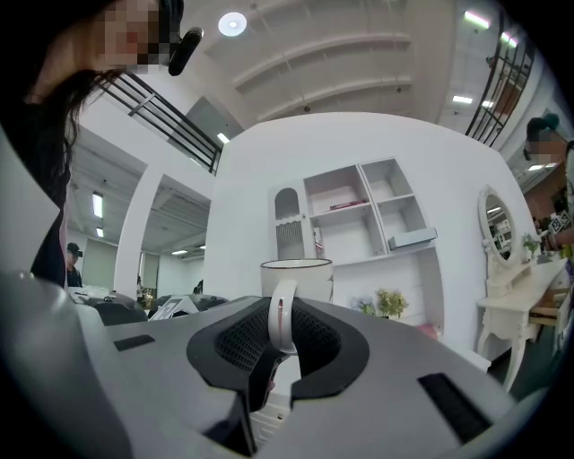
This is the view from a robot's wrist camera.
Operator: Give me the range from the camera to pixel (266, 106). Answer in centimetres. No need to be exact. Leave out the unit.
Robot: 357
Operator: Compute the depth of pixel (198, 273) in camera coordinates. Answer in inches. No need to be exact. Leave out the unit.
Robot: 204
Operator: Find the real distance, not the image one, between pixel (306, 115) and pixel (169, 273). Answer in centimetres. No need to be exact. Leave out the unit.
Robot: 795
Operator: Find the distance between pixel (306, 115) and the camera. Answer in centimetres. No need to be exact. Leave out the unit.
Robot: 166
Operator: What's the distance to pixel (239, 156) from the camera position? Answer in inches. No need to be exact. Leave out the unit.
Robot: 78
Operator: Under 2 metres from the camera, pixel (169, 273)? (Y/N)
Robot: N
